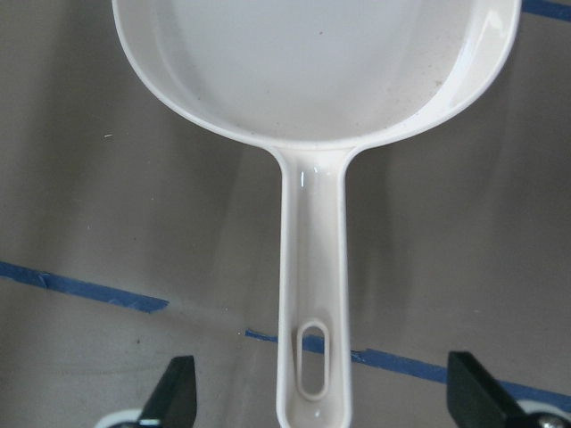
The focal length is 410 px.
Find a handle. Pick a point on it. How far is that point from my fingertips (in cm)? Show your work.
Where the fingertips would meet: pixel (317, 364), depth ≈ 16.0 cm
Handle: pixel (314, 231), depth ≈ 17.7 cm
Ahead = object depth - fingertip depth = 17.7 - 16.0 = 1.7 cm
Right of the fingertips ≈ 0.0 cm
Down from the fingertips ≈ -5.1 cm
Straight-line distance = √(ahead² + right² + down²) = √(1.7² + 0.0² + (-5.1)²) = 5.4 cm
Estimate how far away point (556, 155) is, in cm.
25.0
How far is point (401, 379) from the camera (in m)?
0.254
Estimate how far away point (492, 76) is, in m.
0.196
